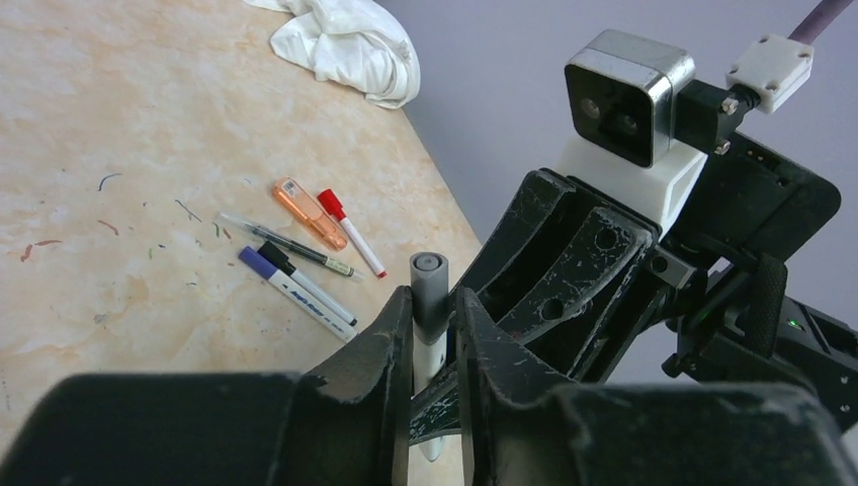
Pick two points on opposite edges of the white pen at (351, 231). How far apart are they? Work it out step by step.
Real span: about 10.4 cm
Opposite edges: (322, 191), (383, 276)
Apparent span = sqrt((383 - 322)^2 + (276 - 191)^2) = 105 px
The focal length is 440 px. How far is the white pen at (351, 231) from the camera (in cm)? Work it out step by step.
Distance from the camera = focal length * real span / apparent span = 440 * 10.4 / 105 = 43.6 cm
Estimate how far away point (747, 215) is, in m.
0.211
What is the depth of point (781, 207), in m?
0.206
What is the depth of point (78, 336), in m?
0.250
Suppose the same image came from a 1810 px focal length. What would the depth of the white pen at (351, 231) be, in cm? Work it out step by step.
Distance from the camera = focal length * real span / apparent span = 1810 * 10.4 / 105 = 179.3 cm
